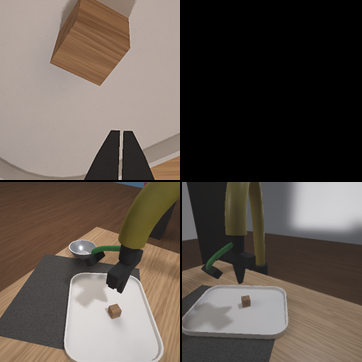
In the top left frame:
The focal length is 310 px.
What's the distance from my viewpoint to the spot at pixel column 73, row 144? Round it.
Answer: 0.24 metres
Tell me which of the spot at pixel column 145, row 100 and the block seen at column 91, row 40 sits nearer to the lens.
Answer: the block seen at column 91, row 40
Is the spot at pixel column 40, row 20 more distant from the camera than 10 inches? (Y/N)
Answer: N
